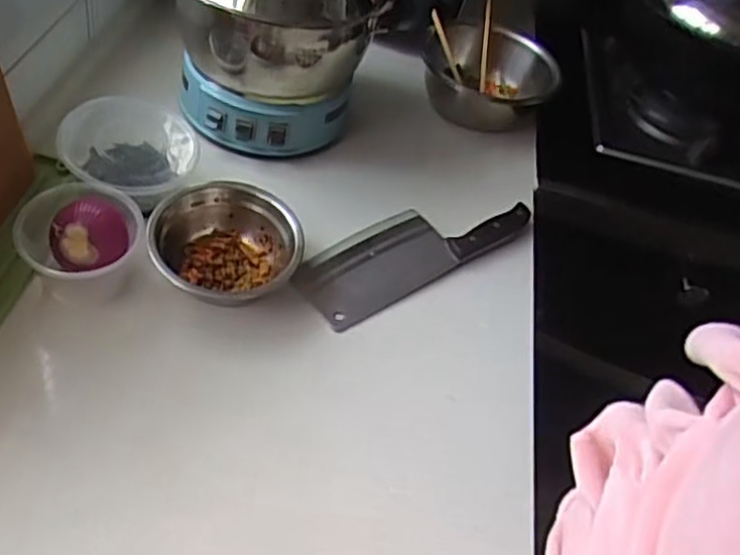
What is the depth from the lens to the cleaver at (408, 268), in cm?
76.0
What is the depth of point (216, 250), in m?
0.658
